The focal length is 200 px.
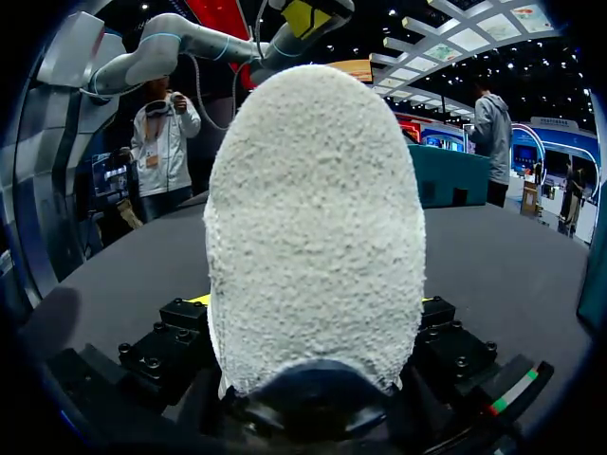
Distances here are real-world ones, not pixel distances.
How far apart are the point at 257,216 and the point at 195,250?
0.772ft

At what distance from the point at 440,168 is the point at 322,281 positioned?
0.458 m

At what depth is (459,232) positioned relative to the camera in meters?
0.260

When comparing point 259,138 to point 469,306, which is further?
point 469,306

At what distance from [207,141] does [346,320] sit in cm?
290.7

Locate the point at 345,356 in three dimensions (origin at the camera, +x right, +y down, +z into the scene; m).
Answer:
(0.010, 0.037, 0.044)

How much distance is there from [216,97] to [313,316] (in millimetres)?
3214

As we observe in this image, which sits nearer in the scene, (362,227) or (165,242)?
(362,227)

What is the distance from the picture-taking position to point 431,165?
36.9cm

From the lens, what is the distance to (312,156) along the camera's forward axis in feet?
0.164

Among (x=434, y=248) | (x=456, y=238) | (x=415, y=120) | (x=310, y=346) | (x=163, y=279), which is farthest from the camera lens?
(x=415, y=120)

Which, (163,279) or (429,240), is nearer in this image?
(163,279)

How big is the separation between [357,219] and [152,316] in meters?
0.175

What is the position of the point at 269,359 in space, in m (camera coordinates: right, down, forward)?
(-0.010, 0.039, 0.044)

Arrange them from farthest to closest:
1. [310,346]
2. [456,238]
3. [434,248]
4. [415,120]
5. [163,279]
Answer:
[415,120]
[456,238]
[434,248]
[163,279]
[310,346]

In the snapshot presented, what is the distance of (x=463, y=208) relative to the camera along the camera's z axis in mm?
396

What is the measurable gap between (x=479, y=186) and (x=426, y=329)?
1.833 feet

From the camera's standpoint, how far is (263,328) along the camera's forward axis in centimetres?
4.6

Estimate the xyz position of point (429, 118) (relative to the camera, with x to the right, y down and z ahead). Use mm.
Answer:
(3855, -3199, 4990)

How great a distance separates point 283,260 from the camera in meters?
0.047

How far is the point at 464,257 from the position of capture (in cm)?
18.9

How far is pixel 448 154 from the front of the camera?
0.364 m

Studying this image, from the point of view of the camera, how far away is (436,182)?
0.383 meters
